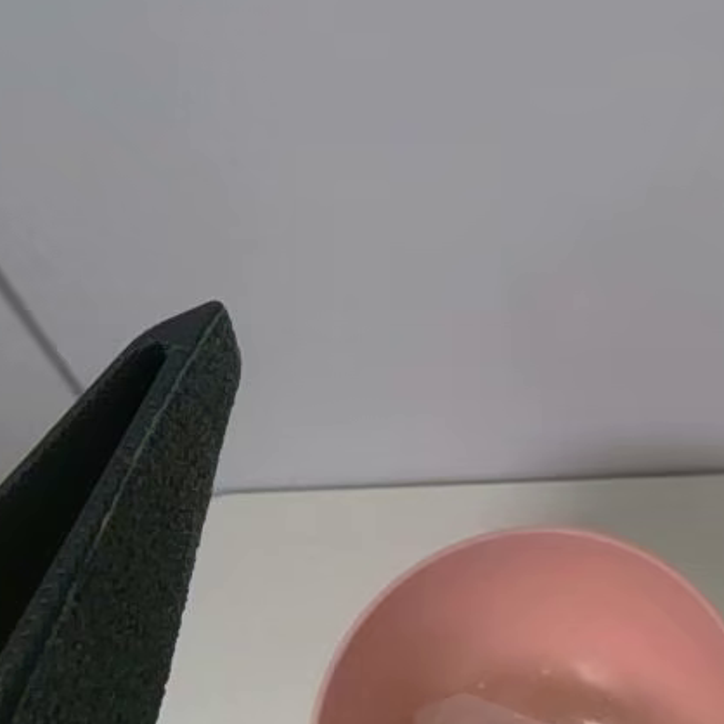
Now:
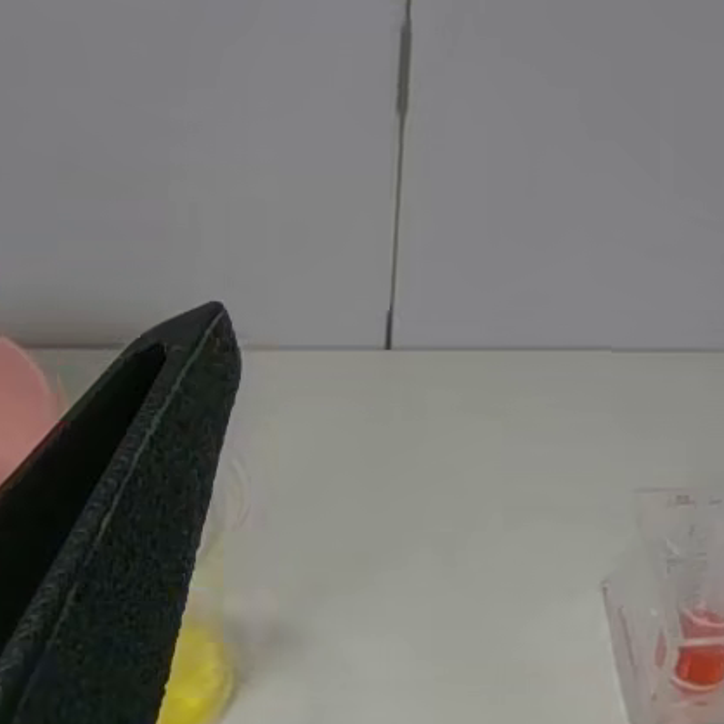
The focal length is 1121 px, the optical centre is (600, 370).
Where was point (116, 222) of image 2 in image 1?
out of view
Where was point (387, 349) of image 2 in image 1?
out of view
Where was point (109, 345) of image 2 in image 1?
[721, 470]
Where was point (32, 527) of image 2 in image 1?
on the gripper
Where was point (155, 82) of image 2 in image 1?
out of view
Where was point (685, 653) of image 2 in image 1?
out of view
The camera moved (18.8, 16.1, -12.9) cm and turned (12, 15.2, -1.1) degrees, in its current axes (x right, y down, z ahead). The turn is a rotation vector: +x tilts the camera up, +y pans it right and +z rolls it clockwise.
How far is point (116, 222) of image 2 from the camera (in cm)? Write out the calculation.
In image 1: out of view, so can't triangulate
Depth ≈ 55.5 cm
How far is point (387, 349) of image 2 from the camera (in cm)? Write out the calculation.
In image 1: out of view, so can't triangulate
Depth ≈ 64.4 cm
